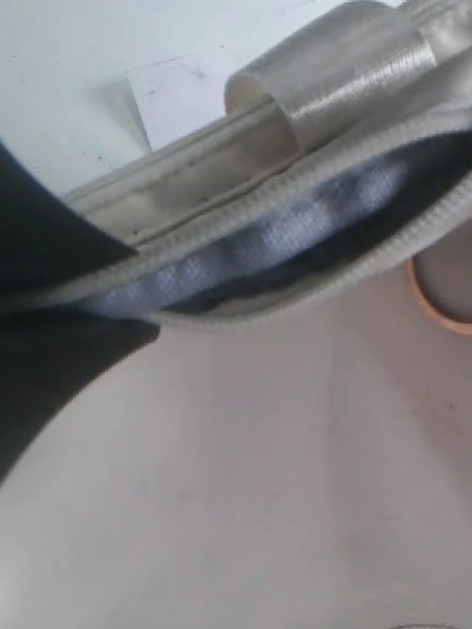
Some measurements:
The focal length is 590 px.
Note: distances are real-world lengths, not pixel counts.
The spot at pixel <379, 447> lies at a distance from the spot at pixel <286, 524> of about six centimetres.
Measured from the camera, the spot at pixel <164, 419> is twenty-eight centimetres away.
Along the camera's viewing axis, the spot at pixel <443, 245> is twenty-six centimetres out.
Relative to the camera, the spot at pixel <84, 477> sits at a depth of twenty-eight centimetres.
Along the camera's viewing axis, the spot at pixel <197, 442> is twenty-eight centimetres out.
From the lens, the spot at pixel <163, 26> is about twenty-nine centimetres away.
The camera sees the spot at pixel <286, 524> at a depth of twenty-eight centimetres.
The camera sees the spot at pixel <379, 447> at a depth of twenty-seven centimetres.
